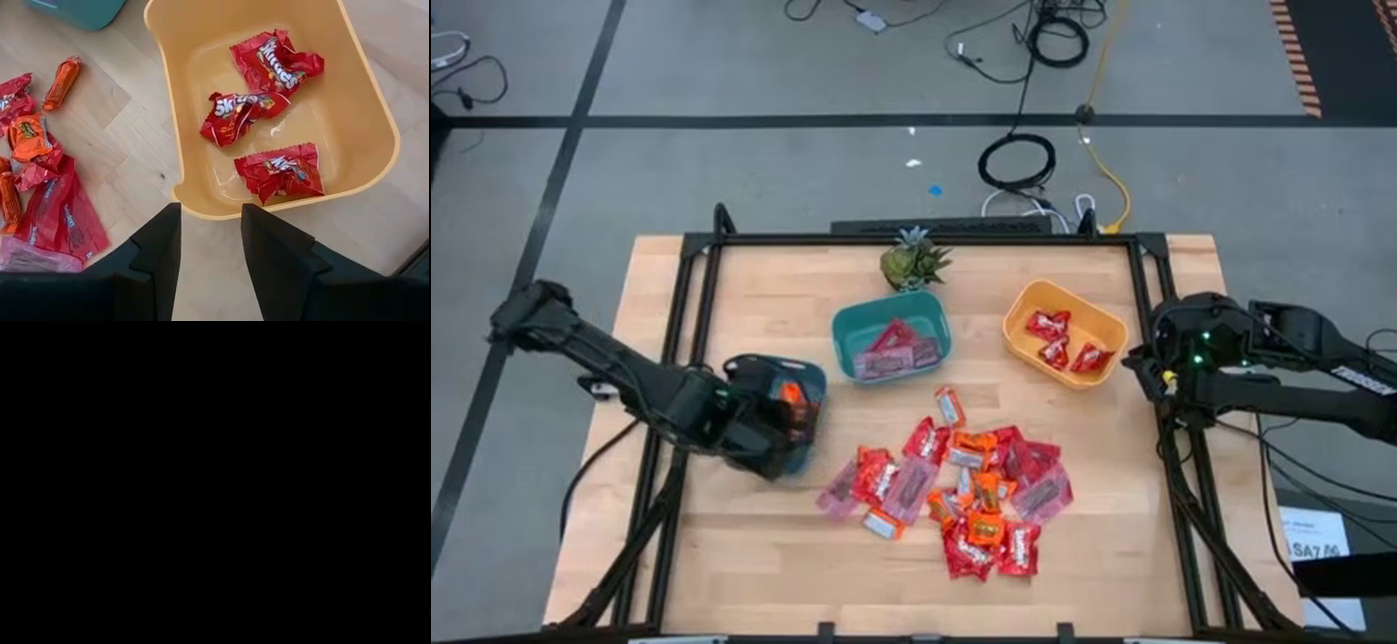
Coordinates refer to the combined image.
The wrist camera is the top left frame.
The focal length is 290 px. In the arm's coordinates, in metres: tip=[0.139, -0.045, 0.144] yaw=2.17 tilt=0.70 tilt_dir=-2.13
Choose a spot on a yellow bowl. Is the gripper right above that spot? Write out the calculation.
Yellow bowl: pixel (363, 107)
Where the gripper would land: (254, 228)
Gap right in the image ≈ 0.083 m
Gap up in the image ≈ 0.077 m
Image right, in the arm's axes = (cos(yaw), sin(yaw)) = (cos(2.17), sin(2.17)) = (-0.564, 0.826)
Image up, in the arm's axes = (-sin(yaw), cos(yaw)) = (-0.826, -0.564)
Move = gap right × image right + gap up × image up = 0.083 × (-0.564, 0.826) + 0.077 × (-0.826, -0.564) = (-0.110, 0.025) m
New position = tip + move = (0.139, -0.045) + (-0.110, 0.025) = (0.029, -0.020) m
Length of the move = √((-0.110)² + 0.025²) = 0.113 m
Lined up (within 0.02 m)? 0.113 ≥ 0.02, so no
